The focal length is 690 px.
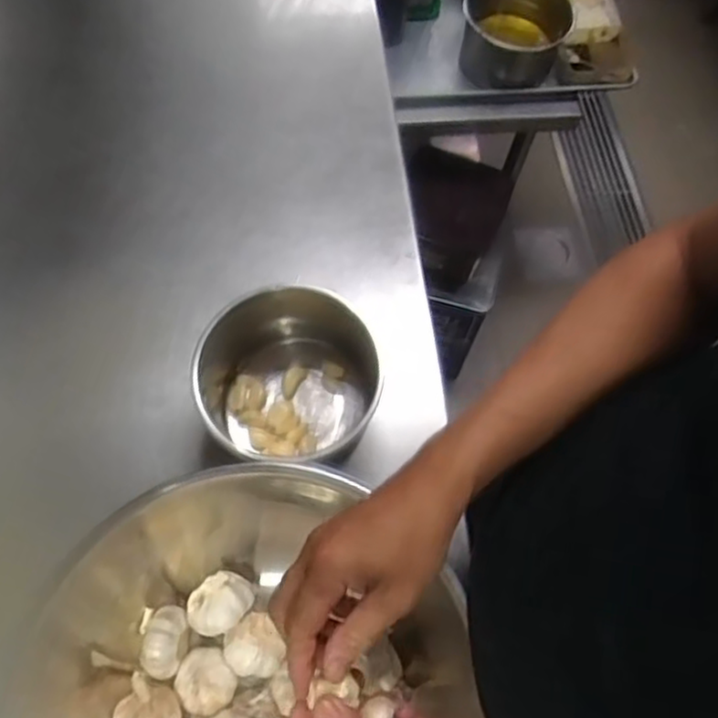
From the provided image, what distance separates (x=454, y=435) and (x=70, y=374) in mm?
424

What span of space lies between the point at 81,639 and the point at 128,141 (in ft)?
1.705

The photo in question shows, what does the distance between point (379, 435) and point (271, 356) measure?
0.135m

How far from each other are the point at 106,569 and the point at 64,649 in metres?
0.120

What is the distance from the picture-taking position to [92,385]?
27.19 inches

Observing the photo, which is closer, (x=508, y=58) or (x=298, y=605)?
(x=298, y=605)

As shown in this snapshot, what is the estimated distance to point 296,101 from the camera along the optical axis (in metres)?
0.823

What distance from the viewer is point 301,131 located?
0.818 meters

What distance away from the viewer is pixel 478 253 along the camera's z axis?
1.244 meters

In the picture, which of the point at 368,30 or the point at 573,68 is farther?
the point at 573,68

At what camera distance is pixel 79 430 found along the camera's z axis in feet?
2.274

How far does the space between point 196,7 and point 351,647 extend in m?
0.795

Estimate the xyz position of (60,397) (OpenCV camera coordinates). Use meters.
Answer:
(-0.295, 0.037, 0.692)

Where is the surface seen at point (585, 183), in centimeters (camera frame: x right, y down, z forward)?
(61.4, -47.9, 182.6)

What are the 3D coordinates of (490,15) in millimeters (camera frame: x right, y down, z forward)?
(226, -588, 1136)

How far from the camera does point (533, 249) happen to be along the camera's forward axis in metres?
1.736

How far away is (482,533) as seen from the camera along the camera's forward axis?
45.6cm

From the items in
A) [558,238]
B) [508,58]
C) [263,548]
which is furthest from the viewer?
[558,238]

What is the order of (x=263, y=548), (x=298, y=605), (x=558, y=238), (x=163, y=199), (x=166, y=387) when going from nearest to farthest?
(x=298, y=605) < (x=263, y=548) < (x=166, y=387) < (x=163, y=199) < (x=558, y=238)

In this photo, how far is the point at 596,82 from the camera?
1130 millimetres

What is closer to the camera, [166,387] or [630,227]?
[166,387]

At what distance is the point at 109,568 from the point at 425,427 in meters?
0.316

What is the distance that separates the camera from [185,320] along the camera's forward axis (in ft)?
2.307
